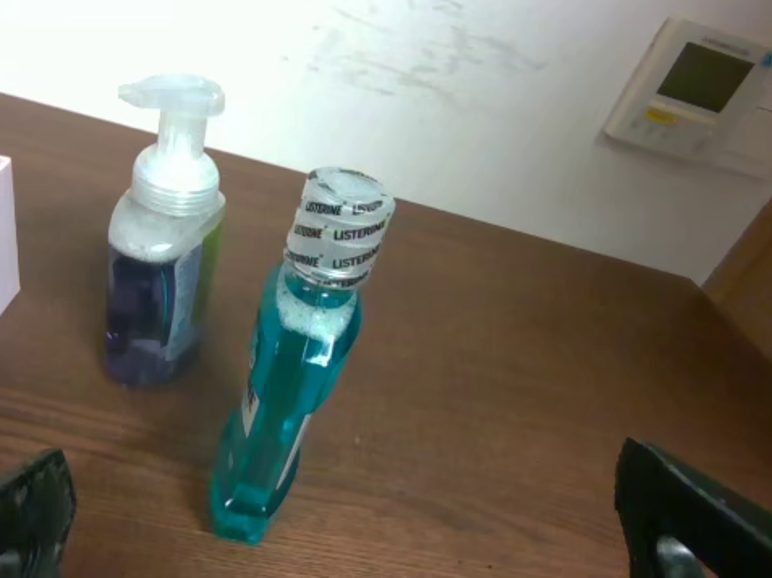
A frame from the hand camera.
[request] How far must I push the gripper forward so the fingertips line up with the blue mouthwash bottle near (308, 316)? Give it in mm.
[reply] 92 millimetres
